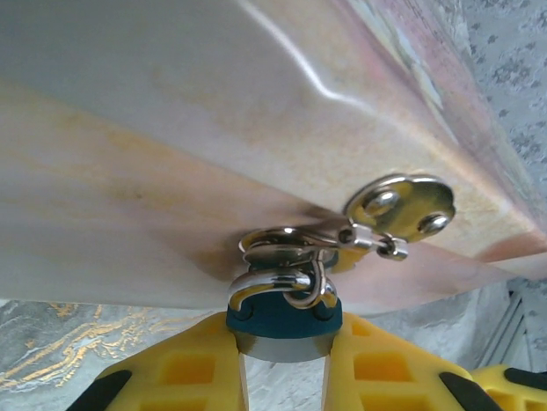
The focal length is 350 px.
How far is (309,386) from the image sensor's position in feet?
0.75

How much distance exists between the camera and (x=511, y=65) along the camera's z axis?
20.54 inches

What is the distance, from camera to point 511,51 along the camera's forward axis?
51.8 cm

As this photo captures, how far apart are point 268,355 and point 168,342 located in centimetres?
2.3

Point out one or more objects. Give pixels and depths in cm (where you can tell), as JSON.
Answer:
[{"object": "padlock", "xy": [283, 319], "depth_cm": 7.5}, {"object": "pink box", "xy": [170, 153]}]

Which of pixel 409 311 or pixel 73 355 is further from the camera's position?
pixel 409 311

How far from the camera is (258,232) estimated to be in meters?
0.07

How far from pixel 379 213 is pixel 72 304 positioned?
135 mm

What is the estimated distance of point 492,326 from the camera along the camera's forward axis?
1.593 ft

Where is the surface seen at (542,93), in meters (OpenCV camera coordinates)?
(0.402, -0.167, 0.505)

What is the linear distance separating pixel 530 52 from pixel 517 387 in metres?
0.56

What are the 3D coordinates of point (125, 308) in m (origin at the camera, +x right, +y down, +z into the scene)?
(-0.066, 0.046, 0.155)

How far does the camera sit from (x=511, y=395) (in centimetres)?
12.7

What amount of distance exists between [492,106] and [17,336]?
0.66 metres

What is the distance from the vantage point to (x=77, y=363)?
5.55 inches

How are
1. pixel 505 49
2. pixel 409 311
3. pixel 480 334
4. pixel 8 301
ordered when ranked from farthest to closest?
pixel 505 49
pixel 480 334
pixel 409 311
pixel 8 301

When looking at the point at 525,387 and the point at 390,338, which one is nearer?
the point at 390,338

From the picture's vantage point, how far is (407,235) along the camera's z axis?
0.224 ft
